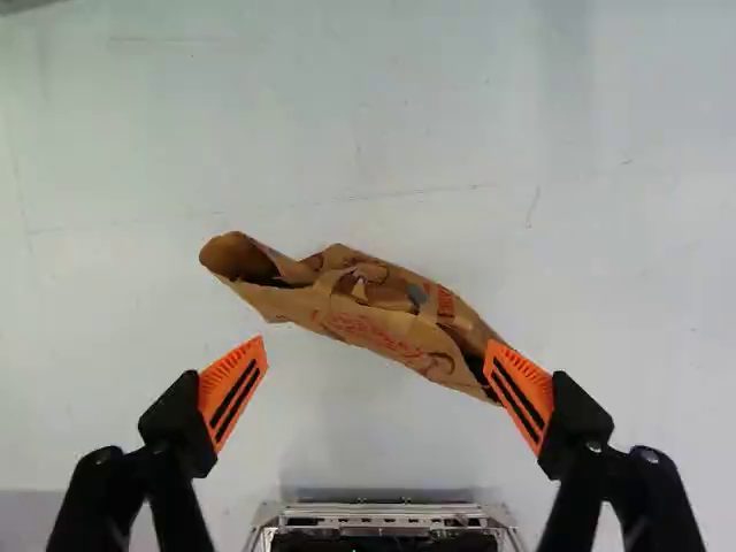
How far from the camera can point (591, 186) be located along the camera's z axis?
0.571m

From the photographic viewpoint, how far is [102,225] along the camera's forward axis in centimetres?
57.8

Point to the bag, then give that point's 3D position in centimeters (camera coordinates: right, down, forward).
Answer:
(368, 312), at (-1.0, 2.8, 30.8)

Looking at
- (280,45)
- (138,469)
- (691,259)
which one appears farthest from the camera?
(691,259)

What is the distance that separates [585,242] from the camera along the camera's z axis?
589mm

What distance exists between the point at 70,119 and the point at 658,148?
1221mm

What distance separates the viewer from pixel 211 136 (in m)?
0.545

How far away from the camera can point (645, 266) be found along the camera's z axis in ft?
1.959

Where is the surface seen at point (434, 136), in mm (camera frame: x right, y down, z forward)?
(114, -304, 552)

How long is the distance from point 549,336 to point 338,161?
0.597m

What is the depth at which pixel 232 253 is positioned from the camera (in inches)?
11.70

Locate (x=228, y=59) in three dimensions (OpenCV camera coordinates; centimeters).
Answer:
(-28.8, -44.1, 52.3)

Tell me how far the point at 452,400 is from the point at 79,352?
2.881 ft

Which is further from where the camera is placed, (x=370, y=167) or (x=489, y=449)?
(x=489, y=449)

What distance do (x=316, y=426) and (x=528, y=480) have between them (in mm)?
534

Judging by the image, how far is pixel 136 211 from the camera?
1.874 ft

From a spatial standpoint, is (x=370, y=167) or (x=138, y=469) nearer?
(x=138, y=469)

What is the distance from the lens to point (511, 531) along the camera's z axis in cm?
57.3
